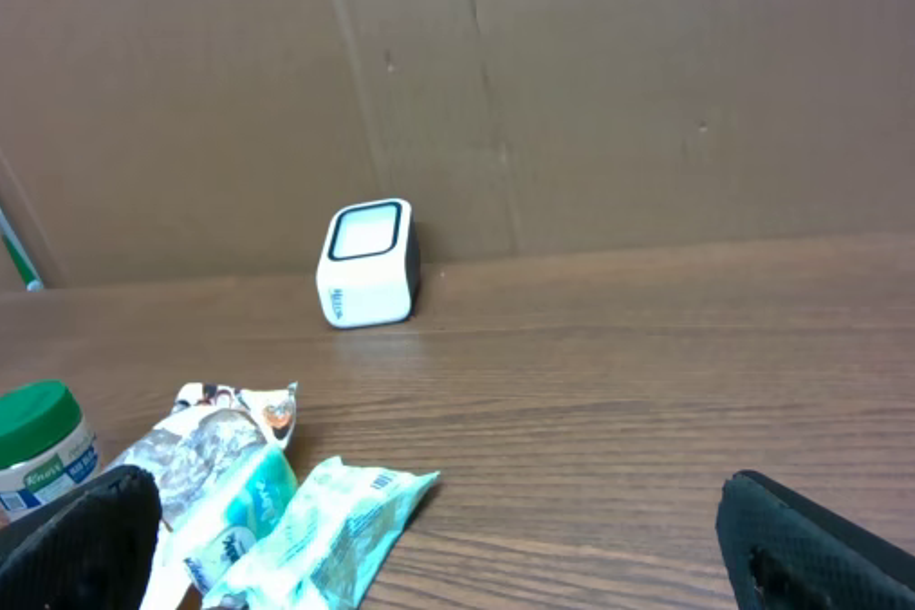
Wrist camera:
Q: Suppose the green-lidded jar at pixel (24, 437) gets flicked horizontally so it leaves the picture as soon as possible. Does it go left or right? Format: JSON
A: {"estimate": "left"}
Q: If someone accidentally deleted half the image and the green-lidded jar vanished, which half went, right or left? Format: JSON
A: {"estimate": "left"}
Q: With y measured upward from the image's bottom edge, is the y of the green-lidded jar greater than the y of the teal packet at pixel (309, 567)? Format: JSON
A: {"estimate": "yes"}
